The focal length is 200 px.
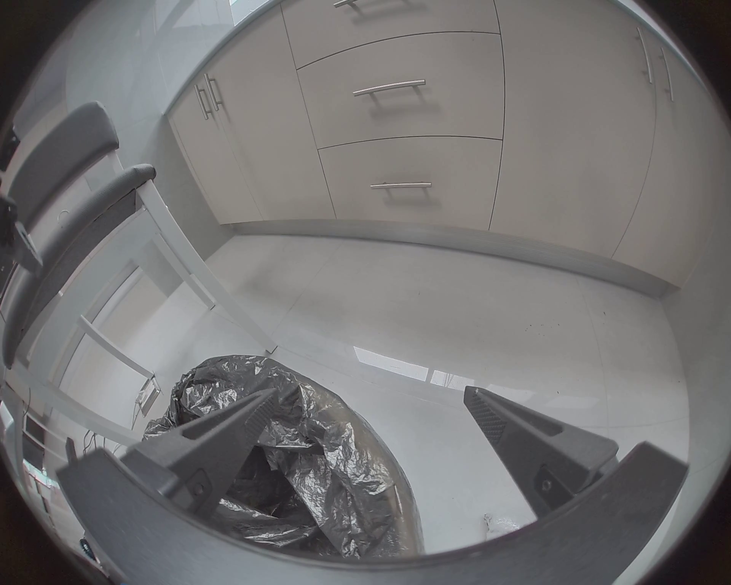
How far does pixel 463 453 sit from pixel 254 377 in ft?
1.081

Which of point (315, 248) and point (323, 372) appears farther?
point (315, 248)

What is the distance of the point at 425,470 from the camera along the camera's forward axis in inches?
9.42

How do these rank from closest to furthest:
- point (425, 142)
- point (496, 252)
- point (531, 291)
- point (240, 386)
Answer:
point (240, 386)
point (425, 142)
point (531, 291)
point (496, 252)

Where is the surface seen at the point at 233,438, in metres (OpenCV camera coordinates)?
(-0.049, 0.053, 0.054)

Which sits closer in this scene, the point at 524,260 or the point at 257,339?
the point at 257,339

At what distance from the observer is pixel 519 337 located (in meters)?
0.351

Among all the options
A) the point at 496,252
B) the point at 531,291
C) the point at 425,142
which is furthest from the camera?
the point at 496,252

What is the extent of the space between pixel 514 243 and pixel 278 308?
0.699 metres

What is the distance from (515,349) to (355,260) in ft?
1.625

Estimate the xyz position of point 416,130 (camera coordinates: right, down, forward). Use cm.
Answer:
(10.7, -34.7, 34.1)

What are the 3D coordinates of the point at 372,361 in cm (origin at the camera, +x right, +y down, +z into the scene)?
(1.4, 13.9, 38.7)

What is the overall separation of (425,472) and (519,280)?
0.500 m

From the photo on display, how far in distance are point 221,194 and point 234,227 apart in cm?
28.2

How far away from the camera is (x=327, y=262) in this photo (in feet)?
2.124

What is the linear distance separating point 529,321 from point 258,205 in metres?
0.964

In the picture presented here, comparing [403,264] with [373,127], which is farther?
[403,264]

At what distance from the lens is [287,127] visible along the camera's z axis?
42.2 centimetres

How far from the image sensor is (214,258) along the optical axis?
2.890 feet

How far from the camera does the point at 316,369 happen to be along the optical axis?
39.5 cm

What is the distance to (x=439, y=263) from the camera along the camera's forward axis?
0.547 metres

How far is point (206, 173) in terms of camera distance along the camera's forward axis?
25.57 inches

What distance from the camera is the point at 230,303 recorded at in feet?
1.065
